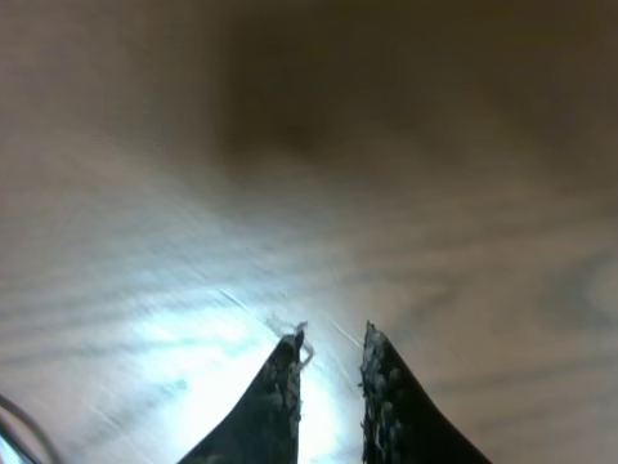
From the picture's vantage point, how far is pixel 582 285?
0.19 metres

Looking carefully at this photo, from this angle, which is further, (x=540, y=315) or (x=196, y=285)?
(x=540, y=315)

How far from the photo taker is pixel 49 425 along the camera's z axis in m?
0.17

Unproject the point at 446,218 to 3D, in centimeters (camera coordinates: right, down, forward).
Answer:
(5.7, -0.6, 17.2)

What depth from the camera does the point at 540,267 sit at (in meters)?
0.18

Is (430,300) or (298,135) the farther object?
(430,300)

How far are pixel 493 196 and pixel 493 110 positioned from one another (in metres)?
0.04

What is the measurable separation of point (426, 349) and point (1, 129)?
18.3cm

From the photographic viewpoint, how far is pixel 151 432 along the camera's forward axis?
0.17m

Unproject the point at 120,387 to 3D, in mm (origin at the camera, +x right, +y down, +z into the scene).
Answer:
(-74, 61, 167)

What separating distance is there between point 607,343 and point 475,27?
16.0 cm

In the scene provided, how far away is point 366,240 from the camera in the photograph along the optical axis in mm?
169

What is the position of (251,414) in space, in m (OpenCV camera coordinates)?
(-0.009, 0.029, 0.066)

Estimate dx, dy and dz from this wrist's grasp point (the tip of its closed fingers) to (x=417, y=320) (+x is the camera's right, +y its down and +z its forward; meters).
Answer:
(0.044, 0.004, 0.085)

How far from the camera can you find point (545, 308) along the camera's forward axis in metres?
0.19

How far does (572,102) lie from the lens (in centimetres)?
17.0

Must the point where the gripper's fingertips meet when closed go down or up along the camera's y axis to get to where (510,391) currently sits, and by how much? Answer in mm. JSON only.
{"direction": "down", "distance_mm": 41}

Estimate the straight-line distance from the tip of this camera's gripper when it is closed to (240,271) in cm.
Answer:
7.9

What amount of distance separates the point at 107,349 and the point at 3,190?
0.07 m

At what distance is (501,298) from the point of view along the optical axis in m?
0.18

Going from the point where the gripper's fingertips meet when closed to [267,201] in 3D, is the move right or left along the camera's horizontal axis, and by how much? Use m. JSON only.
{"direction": "left", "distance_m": 0.019}

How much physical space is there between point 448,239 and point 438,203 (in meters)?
0.02

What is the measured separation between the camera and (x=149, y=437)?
0.568ft

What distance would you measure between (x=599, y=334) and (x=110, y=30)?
0.800 feet

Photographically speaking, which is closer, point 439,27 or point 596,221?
point 439,27
